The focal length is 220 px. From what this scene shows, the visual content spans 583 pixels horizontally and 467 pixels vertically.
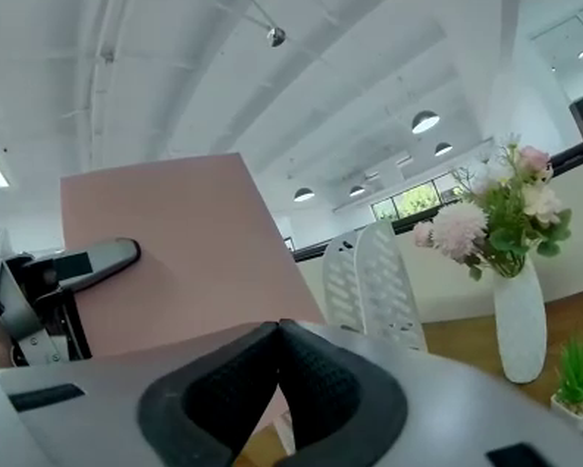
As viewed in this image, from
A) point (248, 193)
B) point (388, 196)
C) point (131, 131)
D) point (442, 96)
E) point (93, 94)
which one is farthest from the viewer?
point (388, 196)

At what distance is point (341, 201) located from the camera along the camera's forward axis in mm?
6944

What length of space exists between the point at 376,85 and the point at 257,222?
172.59 inches

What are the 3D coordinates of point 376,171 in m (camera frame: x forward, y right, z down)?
(5.981, 2.457, -1.753)

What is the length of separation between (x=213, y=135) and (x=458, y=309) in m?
4.280

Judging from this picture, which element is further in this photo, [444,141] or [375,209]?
[375,209]

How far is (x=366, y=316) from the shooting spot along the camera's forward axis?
0.283 meters

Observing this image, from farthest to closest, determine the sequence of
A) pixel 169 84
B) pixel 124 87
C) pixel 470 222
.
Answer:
pixel 169 84 > pixel 124 87 > pixel 470 222

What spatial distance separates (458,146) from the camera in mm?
4741

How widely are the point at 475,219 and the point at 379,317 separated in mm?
176

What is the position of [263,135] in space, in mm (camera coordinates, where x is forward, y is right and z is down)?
(4134, -552, -1948)

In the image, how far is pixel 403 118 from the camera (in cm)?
428.7

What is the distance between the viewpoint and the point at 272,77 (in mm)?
2872

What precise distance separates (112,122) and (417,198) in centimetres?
696.3

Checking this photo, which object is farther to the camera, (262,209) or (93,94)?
(93,94)

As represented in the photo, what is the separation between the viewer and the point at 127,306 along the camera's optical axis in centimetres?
16.6

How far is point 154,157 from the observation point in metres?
3.647

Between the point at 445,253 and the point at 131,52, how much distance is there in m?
3.109

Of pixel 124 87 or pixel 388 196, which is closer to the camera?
pixel 124 87

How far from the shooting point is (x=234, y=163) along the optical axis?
0.940ft

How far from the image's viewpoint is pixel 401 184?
577.2 centimetres

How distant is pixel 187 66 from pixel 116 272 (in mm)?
3179

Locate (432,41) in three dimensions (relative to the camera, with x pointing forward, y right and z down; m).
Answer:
(2.502, 2.366, -3.045)
